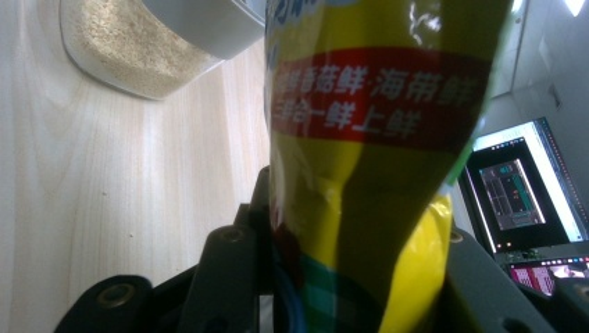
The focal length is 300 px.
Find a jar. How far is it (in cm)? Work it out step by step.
Location: (139, 47)
Endpoints: (65, 49), (242, 49)
Apparent size = 242 - 65 = 177 px
True size ≈ 9.7 cm
Depth = focal length × true size / apparent size = 300 × 9.7 / 177 = 16.4 cm
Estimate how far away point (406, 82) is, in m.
0.050
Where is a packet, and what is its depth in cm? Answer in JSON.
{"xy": [375, 139], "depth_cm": 5.3}
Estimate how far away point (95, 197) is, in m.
0.162
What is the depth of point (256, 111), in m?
0.324
